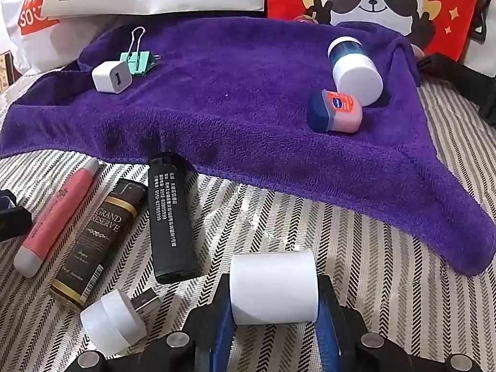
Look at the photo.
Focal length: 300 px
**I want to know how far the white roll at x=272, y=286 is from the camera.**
10.1 cm

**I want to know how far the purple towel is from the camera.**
22.2 cm

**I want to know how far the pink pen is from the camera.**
14.8 cm

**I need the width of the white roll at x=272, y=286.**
3.1 cm

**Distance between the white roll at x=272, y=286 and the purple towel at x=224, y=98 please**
17.0 cm

